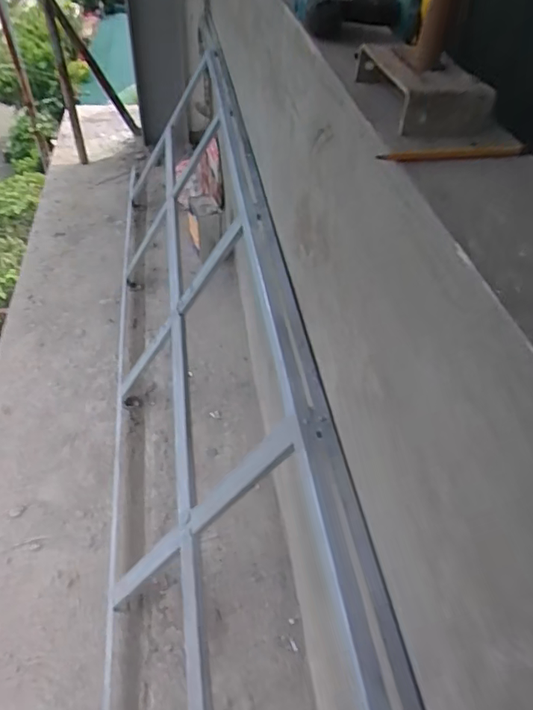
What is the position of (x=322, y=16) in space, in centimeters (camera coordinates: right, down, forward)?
(7.8, -46.8, 67.0)

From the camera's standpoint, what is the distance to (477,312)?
35.4 centimetres

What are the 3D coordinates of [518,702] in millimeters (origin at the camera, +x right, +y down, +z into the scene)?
(180, 249, 347)

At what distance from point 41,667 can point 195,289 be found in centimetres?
93.8

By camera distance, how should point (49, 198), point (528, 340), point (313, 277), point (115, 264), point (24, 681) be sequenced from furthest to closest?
1. point (49, 198)
2. point (115, 264)
3. point (24, 681)
4. point (313, 277)
5. point (528, 340)

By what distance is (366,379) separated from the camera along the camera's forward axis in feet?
1.96

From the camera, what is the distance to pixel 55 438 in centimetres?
148.2

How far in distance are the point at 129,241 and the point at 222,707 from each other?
1.54 metres

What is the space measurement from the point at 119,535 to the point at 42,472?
307mm

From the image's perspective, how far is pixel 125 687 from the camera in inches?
41.75

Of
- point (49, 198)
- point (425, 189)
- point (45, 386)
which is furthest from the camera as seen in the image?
point (49, 198)

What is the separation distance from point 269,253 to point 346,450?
1.742ft

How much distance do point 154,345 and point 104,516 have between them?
1.567ft

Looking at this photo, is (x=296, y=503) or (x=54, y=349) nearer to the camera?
(x=296, y=503)

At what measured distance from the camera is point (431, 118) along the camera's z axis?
1.586 feet

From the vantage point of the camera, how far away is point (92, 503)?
4.319 ft

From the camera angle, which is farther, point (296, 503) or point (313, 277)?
point (296, 503)

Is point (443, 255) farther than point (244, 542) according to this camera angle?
No

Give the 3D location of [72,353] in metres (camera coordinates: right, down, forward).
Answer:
(-0.651, -0.004, 1.632)

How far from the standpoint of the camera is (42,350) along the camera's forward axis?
170.0cm

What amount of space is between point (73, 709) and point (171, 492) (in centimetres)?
49.9

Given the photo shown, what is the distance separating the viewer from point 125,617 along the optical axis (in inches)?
45.61

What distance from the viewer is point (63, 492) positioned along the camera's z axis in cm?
134.8
